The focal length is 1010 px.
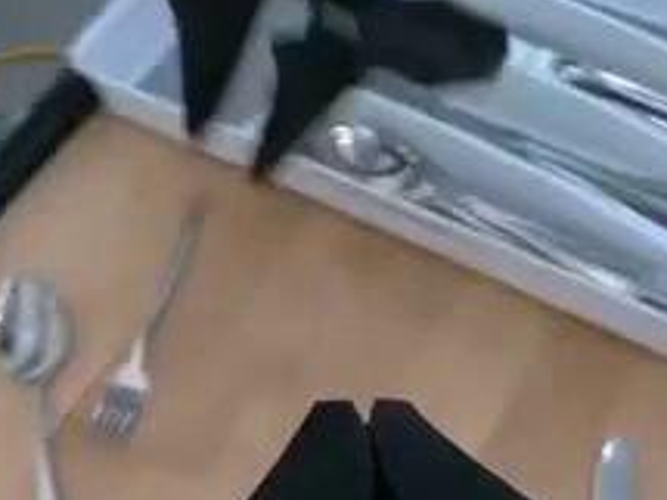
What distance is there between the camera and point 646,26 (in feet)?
2.040

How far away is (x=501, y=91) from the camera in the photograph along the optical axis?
570mm

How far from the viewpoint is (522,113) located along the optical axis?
1.870 feet

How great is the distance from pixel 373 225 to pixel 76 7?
59.41 inches

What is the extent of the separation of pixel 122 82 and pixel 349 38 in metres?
0.259

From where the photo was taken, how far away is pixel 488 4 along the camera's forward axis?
0.606m

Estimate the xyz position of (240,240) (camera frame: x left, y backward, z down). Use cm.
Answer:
(5.2, -55.3, -0.5)

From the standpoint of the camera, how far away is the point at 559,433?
48.4cm

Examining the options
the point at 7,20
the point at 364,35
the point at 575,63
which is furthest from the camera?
the point at 7,20

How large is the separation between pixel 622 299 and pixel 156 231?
0.819 ft

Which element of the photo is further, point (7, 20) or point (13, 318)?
point (7, 20)

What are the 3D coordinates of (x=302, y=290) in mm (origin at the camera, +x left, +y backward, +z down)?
(17, -534, 22)

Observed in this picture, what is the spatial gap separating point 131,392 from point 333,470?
0.432 m

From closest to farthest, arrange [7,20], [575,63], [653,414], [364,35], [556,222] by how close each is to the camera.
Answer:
[364,35]
[653,414]
[556,222]
[575,63]
[7,20]

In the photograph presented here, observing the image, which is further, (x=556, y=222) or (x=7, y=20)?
(x=7, y=20)

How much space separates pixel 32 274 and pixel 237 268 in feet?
0.374

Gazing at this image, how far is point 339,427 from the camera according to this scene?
0.099m

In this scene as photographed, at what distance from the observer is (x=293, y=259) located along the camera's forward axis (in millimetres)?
545

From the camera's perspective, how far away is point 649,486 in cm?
46.8

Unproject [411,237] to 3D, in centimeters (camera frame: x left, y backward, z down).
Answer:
(-4.0, -53.5, -0.6)

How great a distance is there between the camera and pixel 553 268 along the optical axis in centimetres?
48.6

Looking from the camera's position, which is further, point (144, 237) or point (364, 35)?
point (144, 237)

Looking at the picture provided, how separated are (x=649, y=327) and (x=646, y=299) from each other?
32 millimetres
